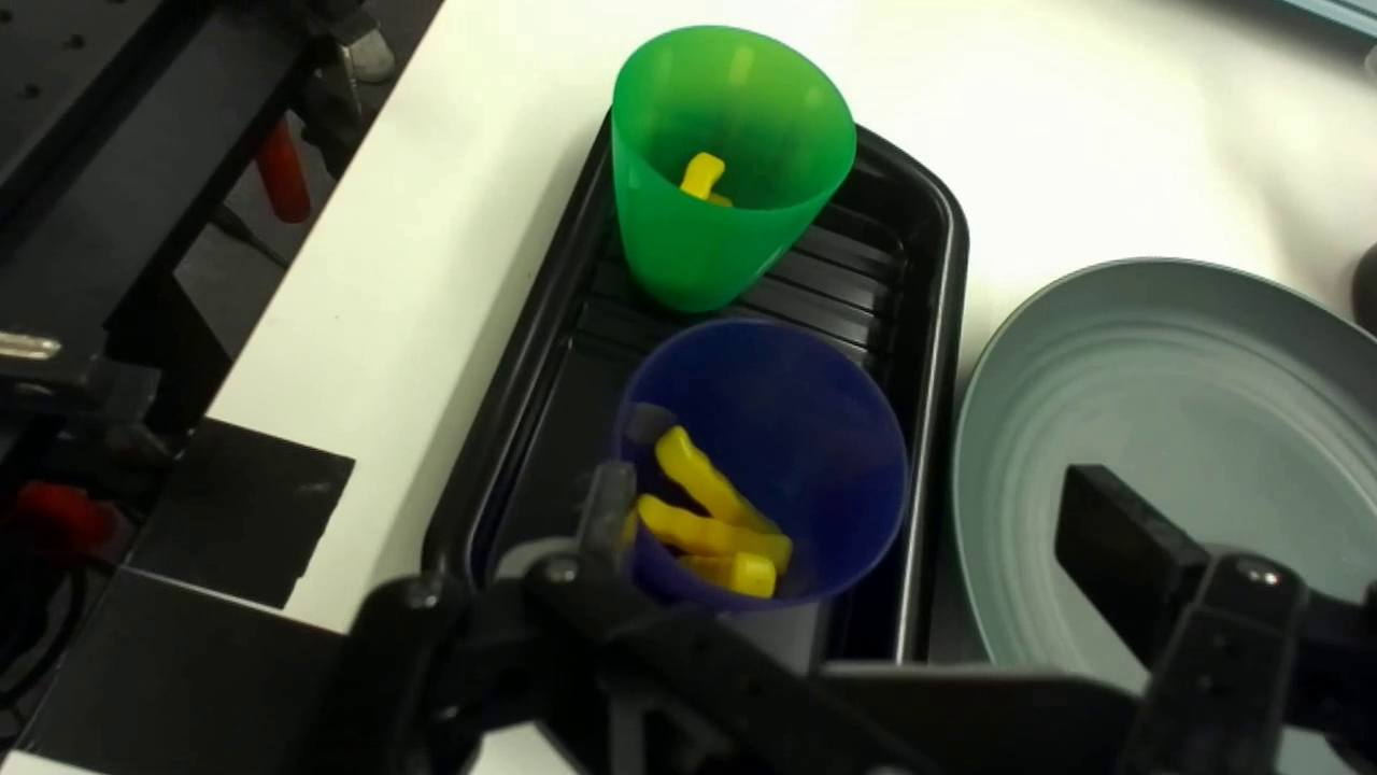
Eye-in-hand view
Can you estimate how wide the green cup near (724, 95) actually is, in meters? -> 0.074 m, roughly.
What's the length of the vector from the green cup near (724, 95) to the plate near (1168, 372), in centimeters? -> I'd say 21.9 cm.
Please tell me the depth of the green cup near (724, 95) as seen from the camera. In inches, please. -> Maybe 10.9 in.
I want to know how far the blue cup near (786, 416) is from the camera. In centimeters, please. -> Looks like 24.1 cm.
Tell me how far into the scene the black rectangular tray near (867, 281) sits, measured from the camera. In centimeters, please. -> Maybe 32.9 cm.
